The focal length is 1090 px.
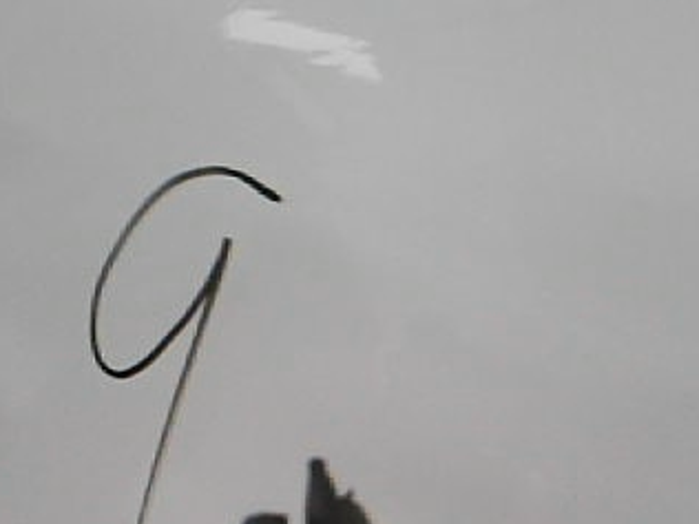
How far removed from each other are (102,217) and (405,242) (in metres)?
0.128

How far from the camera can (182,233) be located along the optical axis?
402 millimetres

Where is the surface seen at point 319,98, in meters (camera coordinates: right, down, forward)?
(-0.010, -0.056, 0.377)

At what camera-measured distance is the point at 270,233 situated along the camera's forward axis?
385mm

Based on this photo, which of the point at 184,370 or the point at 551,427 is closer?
the point at 551,427

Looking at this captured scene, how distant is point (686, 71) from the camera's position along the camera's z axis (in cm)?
32.3

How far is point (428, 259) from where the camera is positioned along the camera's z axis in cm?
35.7

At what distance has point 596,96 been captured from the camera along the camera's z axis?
33.4 centimetres

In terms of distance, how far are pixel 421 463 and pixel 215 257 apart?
0.106 m

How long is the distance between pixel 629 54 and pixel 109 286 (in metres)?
0.208

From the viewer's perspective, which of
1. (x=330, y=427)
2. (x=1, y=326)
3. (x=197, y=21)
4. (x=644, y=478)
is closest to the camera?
(x=644, y=478)

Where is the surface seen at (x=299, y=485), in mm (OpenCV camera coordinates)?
(-17, 78, 377)

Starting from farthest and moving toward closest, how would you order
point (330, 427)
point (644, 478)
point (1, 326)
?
point (1, 326) → point (330, 427) → point (644, 478)

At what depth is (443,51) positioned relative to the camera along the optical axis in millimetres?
357

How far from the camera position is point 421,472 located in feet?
1.168

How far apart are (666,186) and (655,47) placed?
0.041 meters

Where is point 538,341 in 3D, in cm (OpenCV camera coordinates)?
(5.8, 2.5, 34.0)

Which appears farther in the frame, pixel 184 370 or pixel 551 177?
pixel 184 370

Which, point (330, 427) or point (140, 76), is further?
point (140, 76)

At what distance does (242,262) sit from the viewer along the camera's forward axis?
39.0 cm

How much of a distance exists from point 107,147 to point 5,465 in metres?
0.138

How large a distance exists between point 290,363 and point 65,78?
0.149 metres

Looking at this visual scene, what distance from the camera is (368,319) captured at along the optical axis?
0.367 meters
